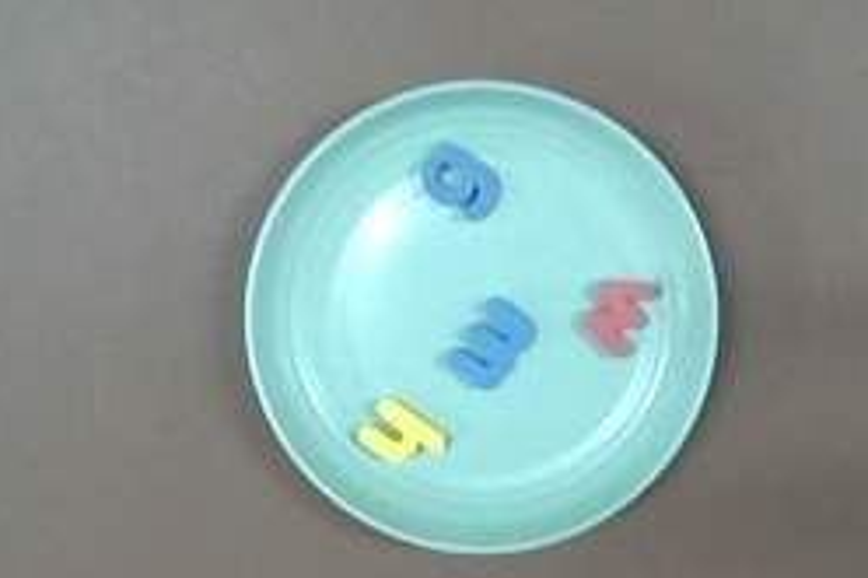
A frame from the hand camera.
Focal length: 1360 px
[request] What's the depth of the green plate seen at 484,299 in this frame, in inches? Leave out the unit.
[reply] 23.3
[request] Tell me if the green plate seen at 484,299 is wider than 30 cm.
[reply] no
